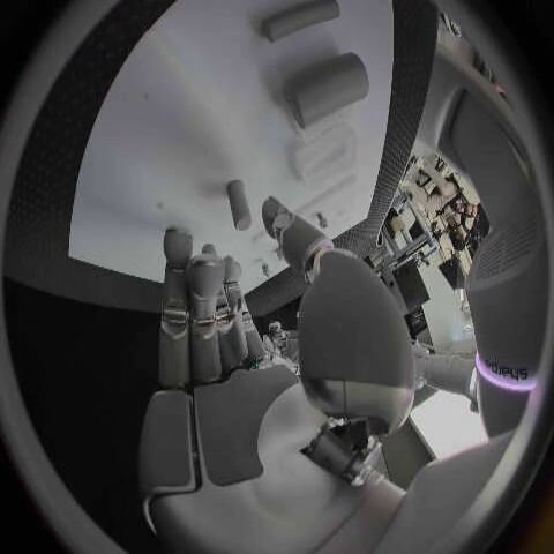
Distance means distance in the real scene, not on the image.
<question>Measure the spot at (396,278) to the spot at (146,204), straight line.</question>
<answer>about 141.9 cm</answer>
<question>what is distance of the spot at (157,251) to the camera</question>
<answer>about 16.3 cm</answer>
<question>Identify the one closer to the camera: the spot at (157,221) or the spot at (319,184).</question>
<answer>the spot at (157,221)</answer>
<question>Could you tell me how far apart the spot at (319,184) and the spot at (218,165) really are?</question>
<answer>about 13.0 cm</answer>
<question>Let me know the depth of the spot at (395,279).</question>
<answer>about 100.1 cm</answer>
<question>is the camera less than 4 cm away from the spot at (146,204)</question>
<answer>nope</answer>
